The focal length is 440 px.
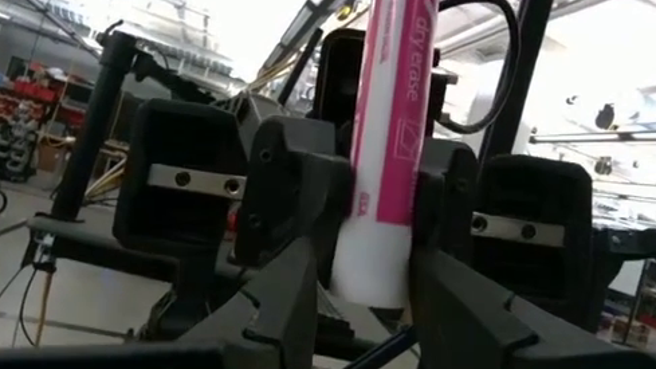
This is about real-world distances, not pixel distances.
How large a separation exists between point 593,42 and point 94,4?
4.776m

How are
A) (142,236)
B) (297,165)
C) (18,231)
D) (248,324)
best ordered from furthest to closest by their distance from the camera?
(18,231)
(142,236)
(297,165)
(248,324)

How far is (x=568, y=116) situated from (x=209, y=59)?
12.424 feet

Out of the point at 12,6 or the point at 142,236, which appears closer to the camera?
the point at 142,236

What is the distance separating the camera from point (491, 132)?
61.2 centimetres

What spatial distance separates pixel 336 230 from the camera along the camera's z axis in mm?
103

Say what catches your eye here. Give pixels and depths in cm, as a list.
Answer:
- marker (393,97): 10.0 cm

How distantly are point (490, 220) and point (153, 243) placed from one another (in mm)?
136

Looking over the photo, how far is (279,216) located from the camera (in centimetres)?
15.8

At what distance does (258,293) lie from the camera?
0.075m

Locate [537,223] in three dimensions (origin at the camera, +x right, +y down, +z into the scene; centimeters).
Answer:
(8.4, 1.6, 17.5)

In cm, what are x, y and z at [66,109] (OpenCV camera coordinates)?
(-276.3, -79.4, 454.1)

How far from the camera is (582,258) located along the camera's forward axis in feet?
0.559

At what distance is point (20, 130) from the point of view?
4376 mm

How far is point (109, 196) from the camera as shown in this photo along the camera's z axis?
1.061m

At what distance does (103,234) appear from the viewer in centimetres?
83.2

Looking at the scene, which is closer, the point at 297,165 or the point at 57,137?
the point at 297,165

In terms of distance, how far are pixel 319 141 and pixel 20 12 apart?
5.605m
